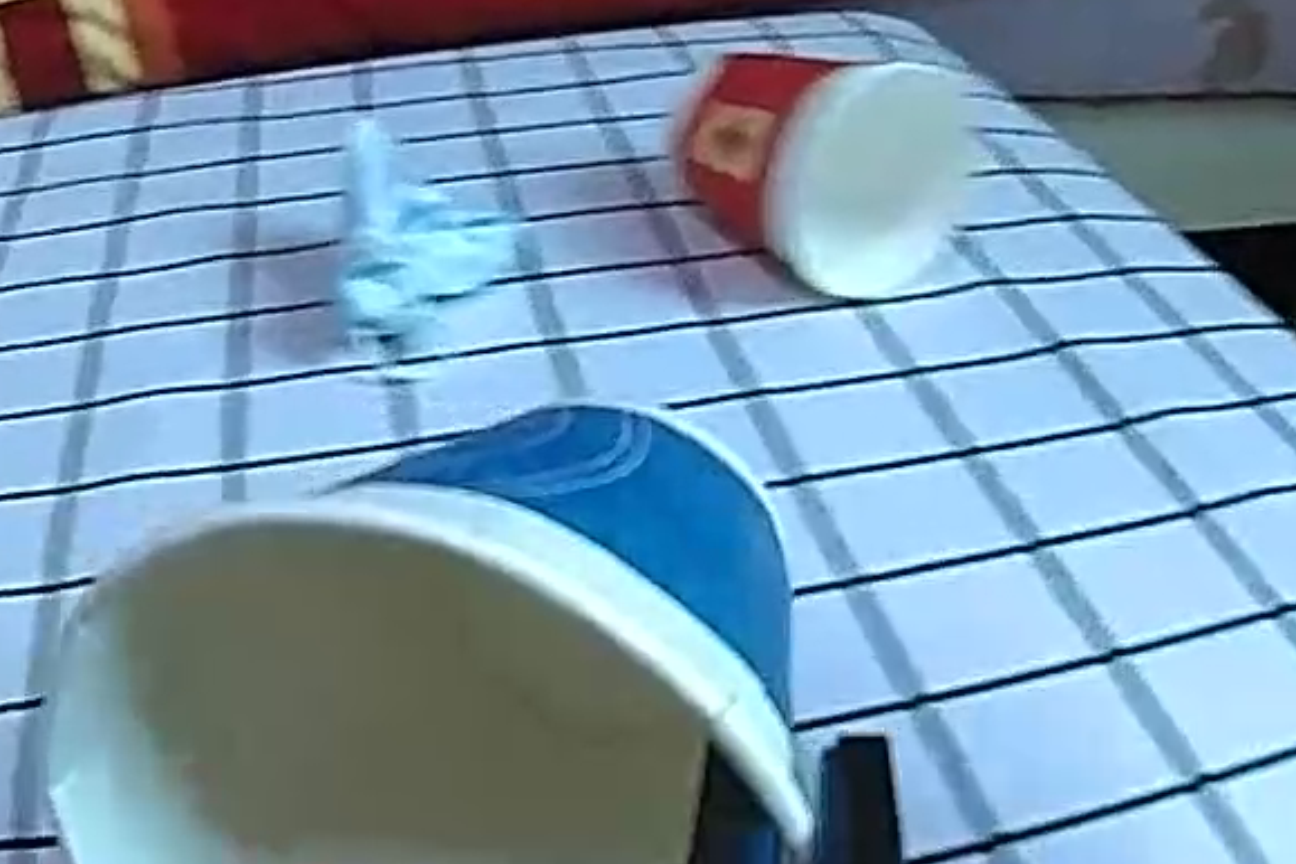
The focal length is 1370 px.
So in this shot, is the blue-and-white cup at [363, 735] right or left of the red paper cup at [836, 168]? left
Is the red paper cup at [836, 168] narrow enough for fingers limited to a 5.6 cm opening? no
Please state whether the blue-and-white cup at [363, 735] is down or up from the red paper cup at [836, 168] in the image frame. down
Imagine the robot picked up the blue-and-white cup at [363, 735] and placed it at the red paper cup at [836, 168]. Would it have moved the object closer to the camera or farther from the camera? farther
